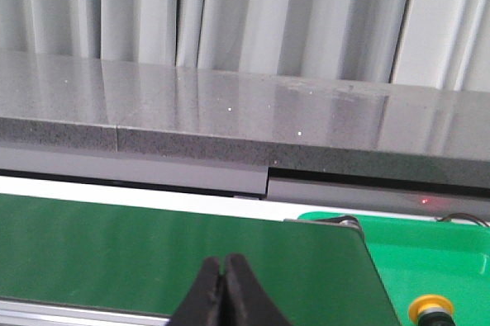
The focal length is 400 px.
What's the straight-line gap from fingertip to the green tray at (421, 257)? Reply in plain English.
The green tray at (421, 257) is located 41.3 centimetres from the end effector's fingertips.
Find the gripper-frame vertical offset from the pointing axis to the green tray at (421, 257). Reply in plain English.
The up/down offset of the green tray at (421, 257) from the tool axis, in the tool frame, is 17.8 centimetres down.
